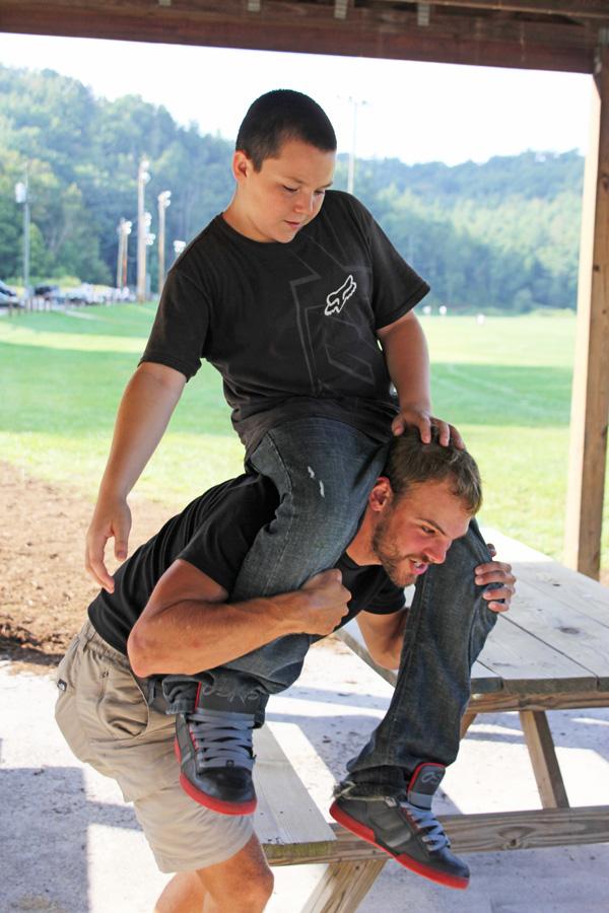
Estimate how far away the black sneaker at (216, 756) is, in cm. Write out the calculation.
Edge pixels: (215, 688), (213, 812)
Physical size across the line of sight ≈ 22.7 cm
Size in the image = √((215 − 213)² + (812 − 688)²) = 124 px
Focal length ≈ 1100 px
Distance from the camera = focal length × physical size ÷ size in the image = 1100 × 22.7 ÷ 124 = 201.4 cm
